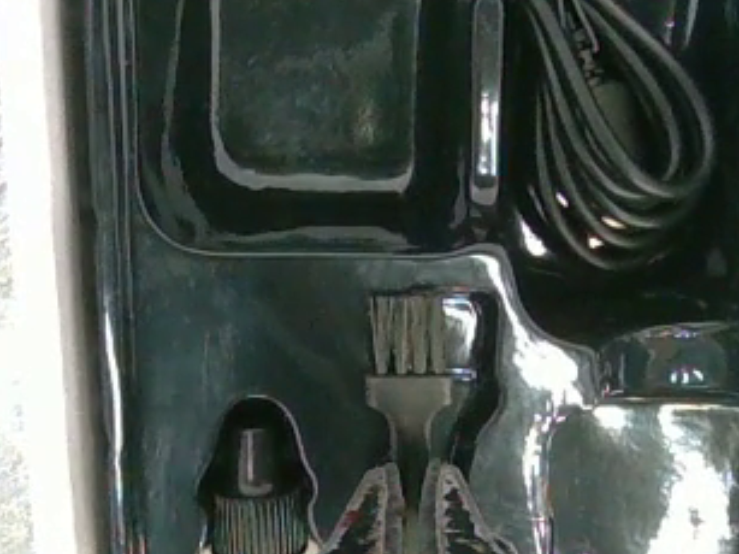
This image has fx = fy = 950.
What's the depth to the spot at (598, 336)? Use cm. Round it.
Approx. 15 cm.
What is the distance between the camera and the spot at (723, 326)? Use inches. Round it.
Approx. 6 in.
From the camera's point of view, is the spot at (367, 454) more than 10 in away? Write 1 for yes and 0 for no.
0
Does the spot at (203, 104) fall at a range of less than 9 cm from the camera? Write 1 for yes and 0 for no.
0
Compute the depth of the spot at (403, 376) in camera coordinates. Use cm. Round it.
Approx. 14 cm.
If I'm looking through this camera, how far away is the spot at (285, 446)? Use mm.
Approx. 151 mm.
